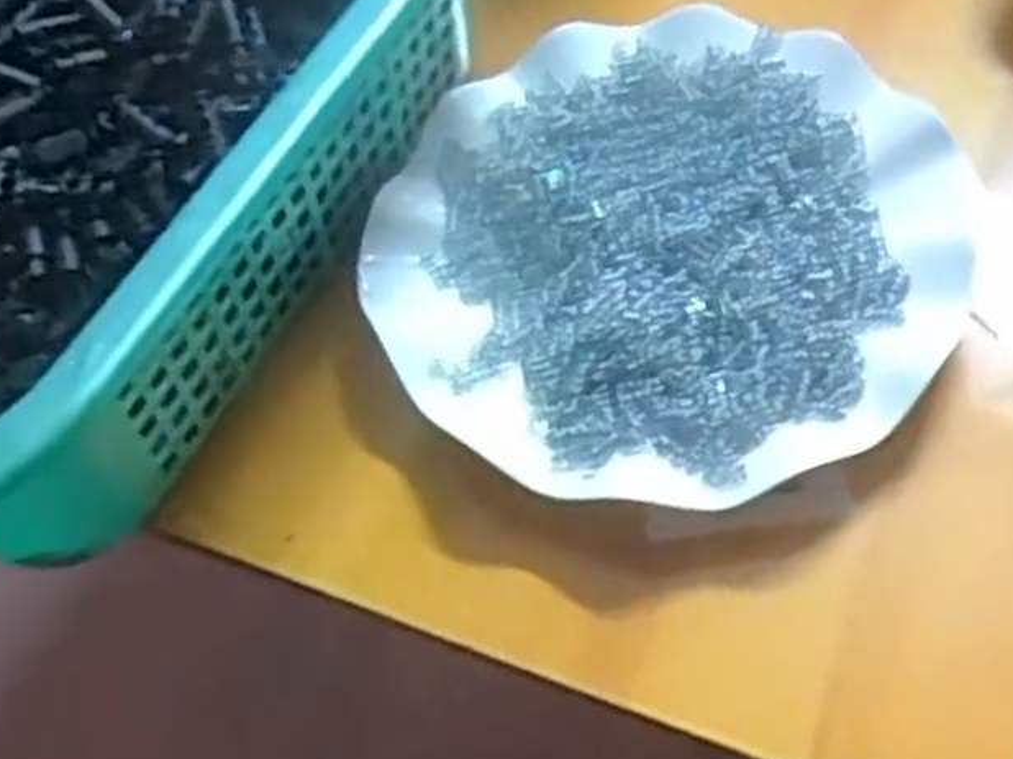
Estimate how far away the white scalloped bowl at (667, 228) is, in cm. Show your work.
Endpoints: (356, 255), (978, 255)
Physical span ≈ 19.9 cm
Span in pixels = 978 − 356 = 622 px
Focal length ≈ 1220 px
Distance = focal length × physical span / span in pixels = 1220 × 19.9 / 622 = 39.0 cm
